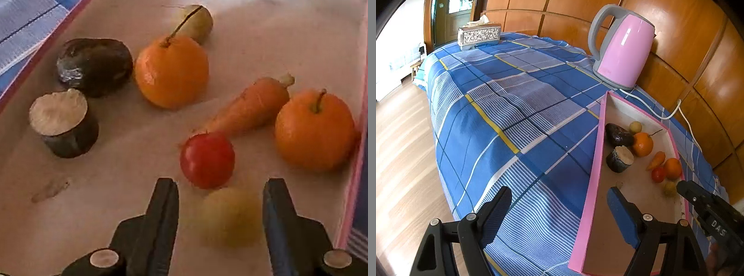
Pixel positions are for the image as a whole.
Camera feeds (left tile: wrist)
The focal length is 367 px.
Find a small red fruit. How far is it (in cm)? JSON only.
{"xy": [207, 159], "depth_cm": 16.6}
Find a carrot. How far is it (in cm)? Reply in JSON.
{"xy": [252, 105], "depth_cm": 19.0}
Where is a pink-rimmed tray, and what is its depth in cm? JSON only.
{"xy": [366, 57], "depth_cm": 19.2}
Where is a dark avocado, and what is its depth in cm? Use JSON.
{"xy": [95, 63], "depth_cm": 20.1}
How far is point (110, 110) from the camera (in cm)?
21.2
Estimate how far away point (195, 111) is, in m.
0.208
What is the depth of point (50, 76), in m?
0.222
